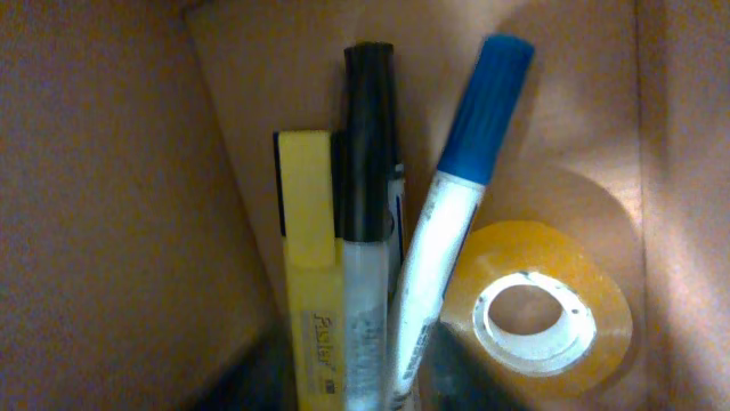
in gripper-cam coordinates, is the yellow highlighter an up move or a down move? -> up
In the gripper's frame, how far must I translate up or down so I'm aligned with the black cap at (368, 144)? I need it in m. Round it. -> up 0.04
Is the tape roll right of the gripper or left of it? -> right
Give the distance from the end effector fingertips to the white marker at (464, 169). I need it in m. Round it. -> 0.05
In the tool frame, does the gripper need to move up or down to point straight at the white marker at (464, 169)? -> up
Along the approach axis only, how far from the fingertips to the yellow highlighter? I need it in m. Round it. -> 0.03
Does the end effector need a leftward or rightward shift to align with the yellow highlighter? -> left
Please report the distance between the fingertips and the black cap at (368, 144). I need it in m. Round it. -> 0.05
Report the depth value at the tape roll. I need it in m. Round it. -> 0.12
